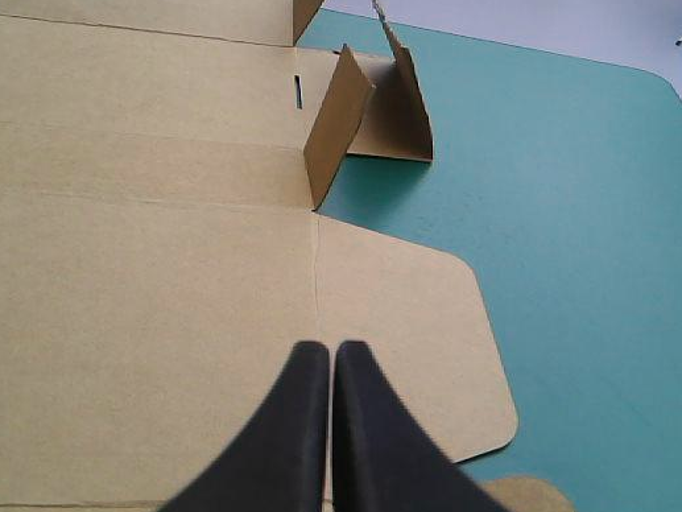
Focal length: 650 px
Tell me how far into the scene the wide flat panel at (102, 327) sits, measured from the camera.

32.9 centimetres

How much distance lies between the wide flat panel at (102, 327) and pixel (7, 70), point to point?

27.8 centimetres

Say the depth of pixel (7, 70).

49.2 centimetres

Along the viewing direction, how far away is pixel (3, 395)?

29.2 centimetres

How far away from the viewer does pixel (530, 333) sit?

38.3 centimetres

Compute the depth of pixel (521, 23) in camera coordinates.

240.0 centimetres

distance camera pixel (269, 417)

9.1 centimetres

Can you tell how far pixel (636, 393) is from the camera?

36.5 centimetres

